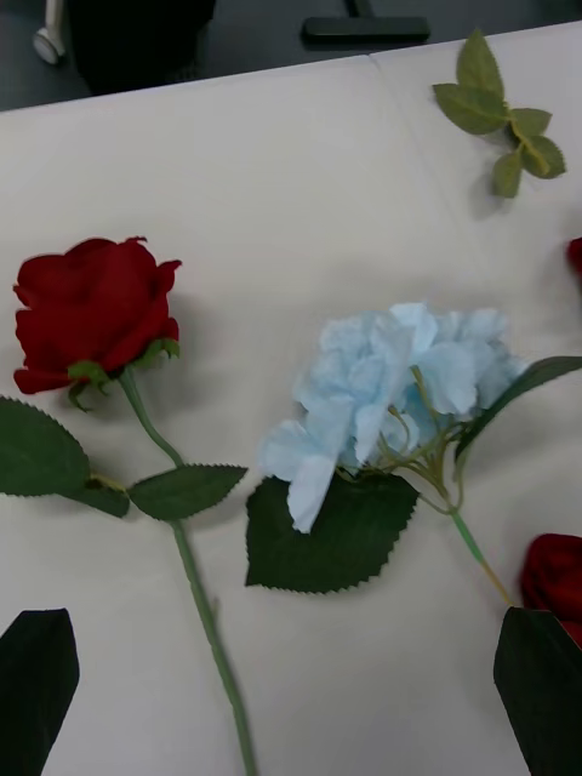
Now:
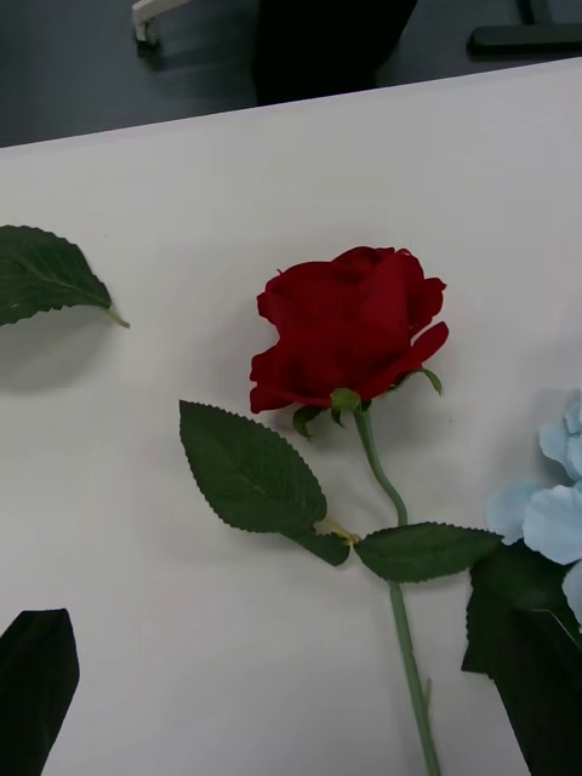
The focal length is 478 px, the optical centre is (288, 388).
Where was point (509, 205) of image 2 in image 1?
[264, 191]
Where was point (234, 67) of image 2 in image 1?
[66, 53]
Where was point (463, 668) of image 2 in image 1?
[246, 584]
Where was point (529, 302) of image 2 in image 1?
[285, 274]
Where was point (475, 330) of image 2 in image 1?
[239, 302]
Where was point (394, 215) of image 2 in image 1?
[161, 206]
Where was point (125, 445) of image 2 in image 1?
out of view
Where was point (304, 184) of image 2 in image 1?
[73, 182]
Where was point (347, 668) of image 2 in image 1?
[144, 603]
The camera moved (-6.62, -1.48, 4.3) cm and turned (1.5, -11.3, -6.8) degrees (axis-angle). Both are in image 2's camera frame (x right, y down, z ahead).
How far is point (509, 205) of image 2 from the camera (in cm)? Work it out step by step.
Same point in image 1: (264, 191)
Lens distortion: small
With the camera's turn undone = (264, 191) rotated by (-1.5, 11.3, 6.8) degrees = (381, 207)
Shift in x = 381 - 509 = -128 px
Pixels from centre = 381 - 288 = 93 px
Depth = (focal length * move right - pixels from centre * move ahead) / shift = (478 * (-6.62) - 93 * 4.3) / (-128) = (-3164.36 - 399.9) / (-128) = -3564.26 / (-128) = 27.8 cm
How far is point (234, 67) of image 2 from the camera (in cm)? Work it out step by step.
Same point in image 1: (66, 53)
Lens distortion: too large to triangulate
Estimated depth ~ 115.1 cm
